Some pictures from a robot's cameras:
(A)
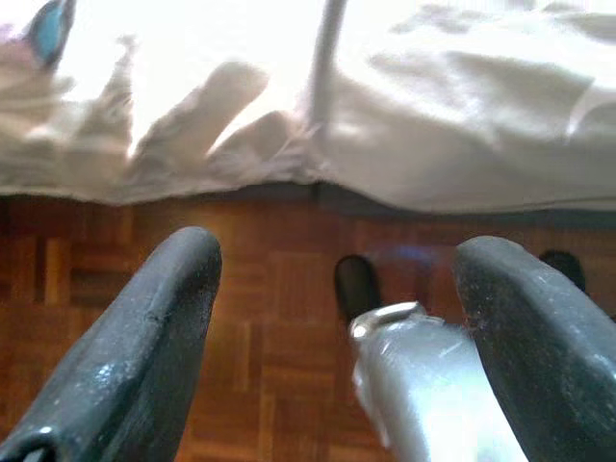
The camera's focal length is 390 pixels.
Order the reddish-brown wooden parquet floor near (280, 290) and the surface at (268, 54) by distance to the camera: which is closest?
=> The surface at (268, 54) is the nearer one.
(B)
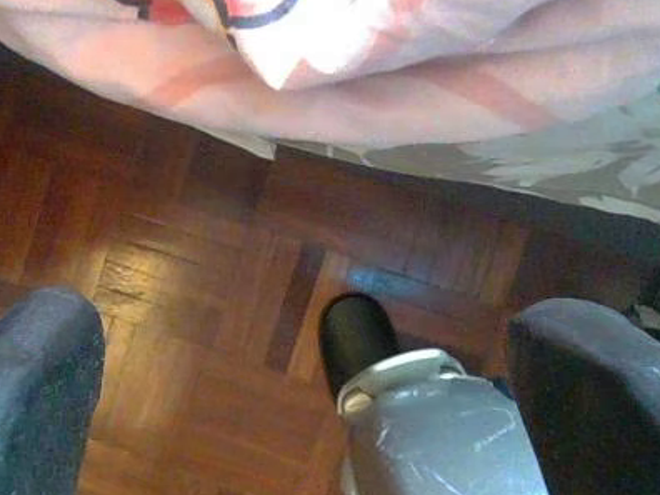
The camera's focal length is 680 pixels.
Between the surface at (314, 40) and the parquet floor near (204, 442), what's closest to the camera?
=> The surface at (314, 40) is closer.
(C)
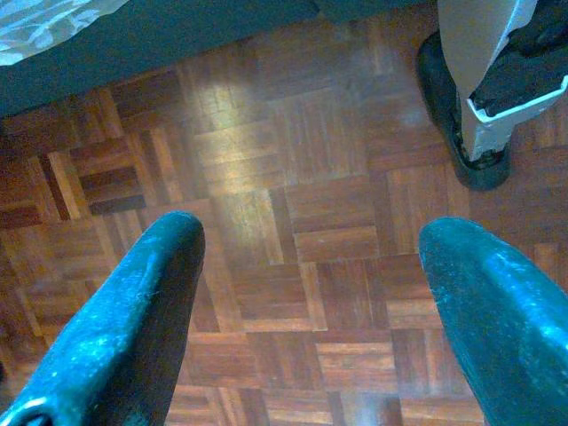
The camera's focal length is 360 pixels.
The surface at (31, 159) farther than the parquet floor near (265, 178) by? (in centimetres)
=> by 10.5 cm
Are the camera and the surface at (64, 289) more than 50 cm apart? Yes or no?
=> Yes.
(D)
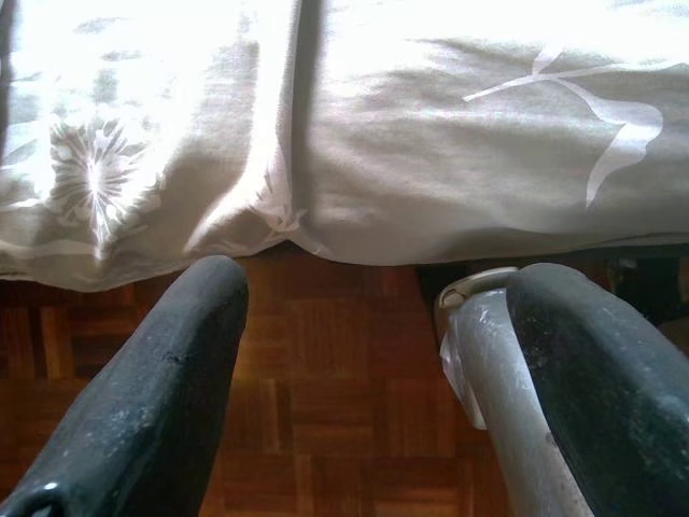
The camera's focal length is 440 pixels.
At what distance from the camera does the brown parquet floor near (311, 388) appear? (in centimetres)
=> About 70.6 cm.
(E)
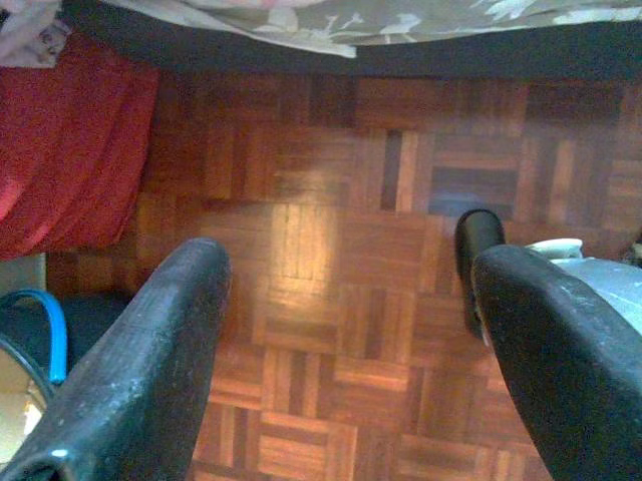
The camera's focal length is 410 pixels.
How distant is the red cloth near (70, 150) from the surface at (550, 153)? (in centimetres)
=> Just about 69.3 cm.
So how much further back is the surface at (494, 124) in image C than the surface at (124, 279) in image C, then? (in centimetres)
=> Something like 22.6 cm.
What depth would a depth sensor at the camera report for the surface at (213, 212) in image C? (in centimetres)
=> The surface at (213, 212) in image C sits about 66.0 cm away.
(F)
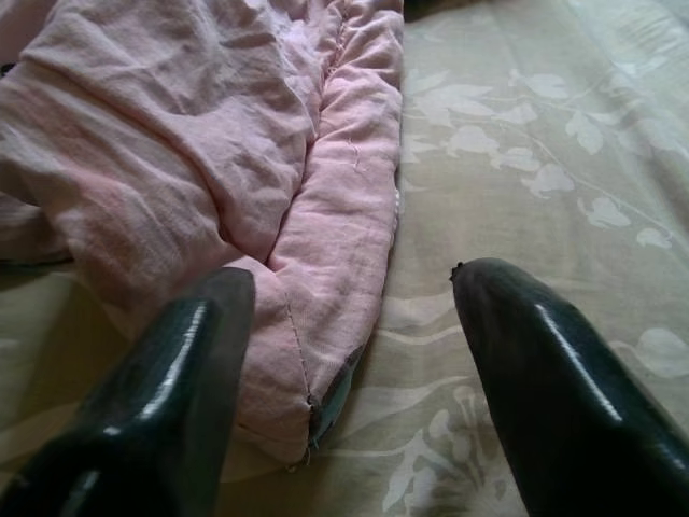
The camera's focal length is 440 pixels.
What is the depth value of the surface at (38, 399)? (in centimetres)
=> Somewhere near 15.4 cm.
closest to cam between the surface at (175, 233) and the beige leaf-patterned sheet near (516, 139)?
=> The surface at (175, 233) is in front.
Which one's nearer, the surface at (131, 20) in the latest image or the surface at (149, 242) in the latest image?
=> The closer one is the surface at (149, 242) in the latest image.
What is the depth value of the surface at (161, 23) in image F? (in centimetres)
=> Looks like 15.0 cm.
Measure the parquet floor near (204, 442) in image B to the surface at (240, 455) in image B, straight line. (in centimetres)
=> Estimated: 3.8 cm.
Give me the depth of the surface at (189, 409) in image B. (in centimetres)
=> Its depth is about 65.0 cm.
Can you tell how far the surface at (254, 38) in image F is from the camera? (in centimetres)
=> The camera is 18.5 cm from the surface at (254, 38) in image F.
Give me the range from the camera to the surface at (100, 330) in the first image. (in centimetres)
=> Maybe 6.1 cm.
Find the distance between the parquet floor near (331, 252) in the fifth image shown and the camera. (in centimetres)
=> It's roughly 68.9 cm from the lens.
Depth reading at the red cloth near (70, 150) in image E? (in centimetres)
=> Close to 55.7 cm.
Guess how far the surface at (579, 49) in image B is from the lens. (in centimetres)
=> That's 21.7 cm.
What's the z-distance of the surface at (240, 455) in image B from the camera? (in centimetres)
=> Looks like 65.2 cm.
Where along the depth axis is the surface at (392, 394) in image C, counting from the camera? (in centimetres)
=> Around 67.4 cm.
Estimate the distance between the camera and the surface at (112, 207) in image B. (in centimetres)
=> About 64.8 cm.
